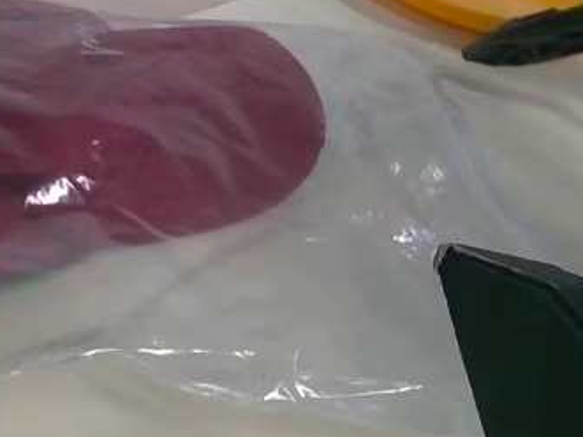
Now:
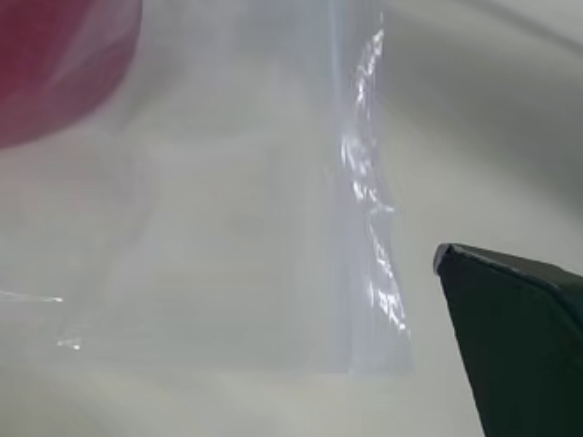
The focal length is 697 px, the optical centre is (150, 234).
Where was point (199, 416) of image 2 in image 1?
out of view
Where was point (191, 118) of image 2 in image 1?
[129, 284]
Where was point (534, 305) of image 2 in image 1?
on the gripper
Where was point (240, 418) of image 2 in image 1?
out of view
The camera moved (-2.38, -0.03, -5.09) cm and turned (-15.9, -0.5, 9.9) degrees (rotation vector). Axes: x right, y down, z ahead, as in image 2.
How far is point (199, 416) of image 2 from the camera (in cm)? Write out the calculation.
Same point in image 1: out of view, so can't triangulate
Estimated depth ≈ 21.1 cm
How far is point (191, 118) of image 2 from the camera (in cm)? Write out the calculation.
Same point in image 1: (129, 284)
Lens distortion: small
With the camera's turn undone = (129, 284) rotated by (15.9, 0.5, -9.9) degrees = (127, 92)
Disparity in x = 127 − 191 = -64 px
Pixels from centre = 127 − 150 = -23 px
Depth = (focal length × move right − pixels from centre × move ahead) ÷ disparity = (697 × (-2.38) − (-23) × (-5.09)) ÷ (-64) = (-1658.86 − 117.07) ÷ (-64) = -1775.93 ÷ (-64) = 27.7 cm
